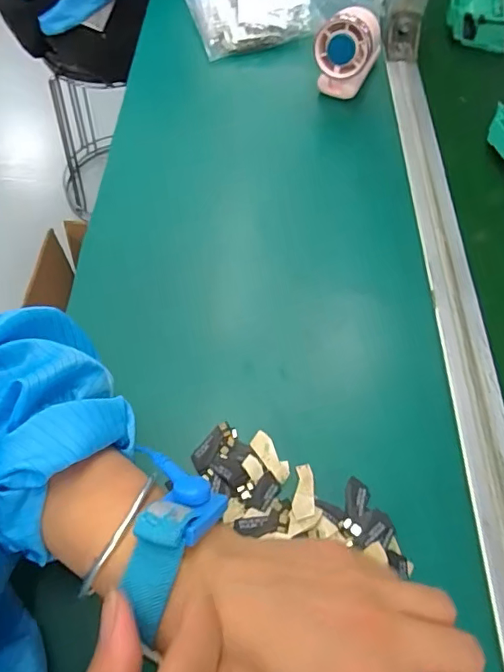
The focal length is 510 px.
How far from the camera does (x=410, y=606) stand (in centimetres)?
21.6

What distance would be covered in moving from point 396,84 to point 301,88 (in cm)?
11.1

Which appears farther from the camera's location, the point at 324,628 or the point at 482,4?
the point at 482,4

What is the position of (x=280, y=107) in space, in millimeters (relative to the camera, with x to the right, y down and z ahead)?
(32, -265, 578)

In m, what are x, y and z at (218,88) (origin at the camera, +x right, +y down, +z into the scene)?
(-0.041, -0.294, 0.589)

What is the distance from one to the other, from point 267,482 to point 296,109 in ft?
1.406

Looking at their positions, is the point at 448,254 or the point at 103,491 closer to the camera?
the point at 103,491

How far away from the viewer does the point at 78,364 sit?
0.277 meters

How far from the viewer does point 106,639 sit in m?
0.183

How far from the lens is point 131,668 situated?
17.6cm

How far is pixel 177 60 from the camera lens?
23.56 inches

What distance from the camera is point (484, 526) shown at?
0.346 metres

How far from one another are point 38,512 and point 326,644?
131 millimetres

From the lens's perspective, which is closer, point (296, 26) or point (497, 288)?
point (497, 288)

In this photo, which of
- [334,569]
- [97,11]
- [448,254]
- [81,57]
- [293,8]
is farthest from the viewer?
[81,57]

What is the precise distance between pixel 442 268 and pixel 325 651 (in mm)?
340

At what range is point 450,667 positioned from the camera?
8.22 inches

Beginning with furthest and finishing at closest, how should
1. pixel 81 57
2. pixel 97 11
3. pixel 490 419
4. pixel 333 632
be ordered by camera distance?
pixel 81 57 → pixel 97 11 → pixel 490 419 → pixel 333 632

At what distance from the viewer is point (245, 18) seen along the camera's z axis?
593mm

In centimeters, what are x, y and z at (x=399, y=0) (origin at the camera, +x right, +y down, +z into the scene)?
(17.3, -39.6, 59.1)

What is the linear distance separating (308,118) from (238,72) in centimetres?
10.6

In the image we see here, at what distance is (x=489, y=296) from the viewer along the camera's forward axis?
50.0 cm

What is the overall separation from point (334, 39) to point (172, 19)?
23.8 cm
